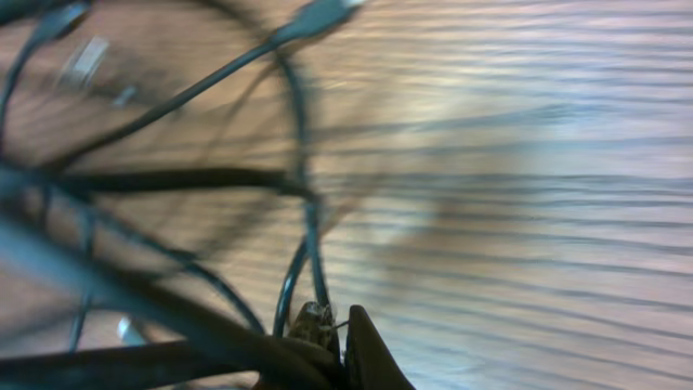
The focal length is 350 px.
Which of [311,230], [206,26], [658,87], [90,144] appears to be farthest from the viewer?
[90,144]

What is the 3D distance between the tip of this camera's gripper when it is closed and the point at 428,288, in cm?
6.0

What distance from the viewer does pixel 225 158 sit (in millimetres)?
179

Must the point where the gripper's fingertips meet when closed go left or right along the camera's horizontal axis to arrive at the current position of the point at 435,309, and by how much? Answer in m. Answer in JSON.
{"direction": "right", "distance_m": 0.038}

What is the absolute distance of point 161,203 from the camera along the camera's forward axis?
7.68 inches

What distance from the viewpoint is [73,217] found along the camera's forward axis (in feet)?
0.73

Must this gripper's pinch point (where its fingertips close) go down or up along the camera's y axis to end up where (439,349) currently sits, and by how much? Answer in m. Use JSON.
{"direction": "down", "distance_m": 0.029}

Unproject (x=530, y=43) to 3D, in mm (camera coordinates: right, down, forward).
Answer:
(69, -55, 129)

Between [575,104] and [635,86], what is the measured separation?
0.71 inches

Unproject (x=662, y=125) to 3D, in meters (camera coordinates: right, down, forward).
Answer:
(0.106, -0.023, 0.116)

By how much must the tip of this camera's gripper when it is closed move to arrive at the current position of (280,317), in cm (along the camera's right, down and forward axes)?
(-3.0, 2.5, 7.4)

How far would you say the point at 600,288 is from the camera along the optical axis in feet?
0.40

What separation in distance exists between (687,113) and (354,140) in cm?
11.4

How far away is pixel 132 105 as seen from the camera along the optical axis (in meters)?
0.20

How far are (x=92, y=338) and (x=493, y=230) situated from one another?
9.67 inches

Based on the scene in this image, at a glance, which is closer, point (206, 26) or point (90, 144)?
point (206, 26)

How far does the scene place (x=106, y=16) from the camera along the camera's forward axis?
0.21m

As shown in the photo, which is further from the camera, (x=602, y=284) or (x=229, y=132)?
(x=229, y=132)

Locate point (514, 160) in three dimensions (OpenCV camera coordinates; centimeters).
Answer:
(6.4, -1.2, 13.2)

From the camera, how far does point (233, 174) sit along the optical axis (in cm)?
17.8

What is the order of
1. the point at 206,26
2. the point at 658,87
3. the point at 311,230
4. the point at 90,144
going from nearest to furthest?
1. the point at 658,87
2. the point at 311,230
3. the point at 206,26
4. the point at 90,144

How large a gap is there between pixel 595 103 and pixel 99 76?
0.26 m

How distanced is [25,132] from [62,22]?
0.08 meters

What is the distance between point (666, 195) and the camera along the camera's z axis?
0.12m

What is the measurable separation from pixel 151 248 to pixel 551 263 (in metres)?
0.20

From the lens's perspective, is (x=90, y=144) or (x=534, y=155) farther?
(x=90, y=144)

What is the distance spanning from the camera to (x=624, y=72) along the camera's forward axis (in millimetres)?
119
